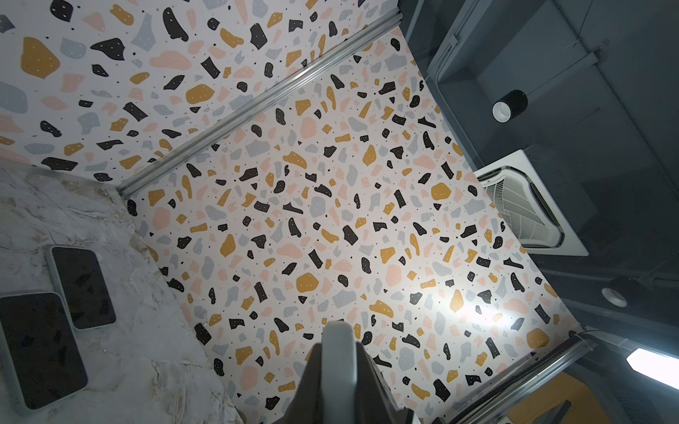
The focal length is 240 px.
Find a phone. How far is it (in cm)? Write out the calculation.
Position in the image: (74, 264)
Edges: (67, 246), (94, 328)
Size in pixels = sqrt((94 - 67)**2 + (328 - 246)**2) = 86 px
Physical size ~ 14.9 cm
Distance = focal length * physical size / size in pixels = 240 * 14.9 / 86 = 41.6 cm
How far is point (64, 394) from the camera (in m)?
0.323
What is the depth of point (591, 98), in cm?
198.2
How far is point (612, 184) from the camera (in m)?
2.129
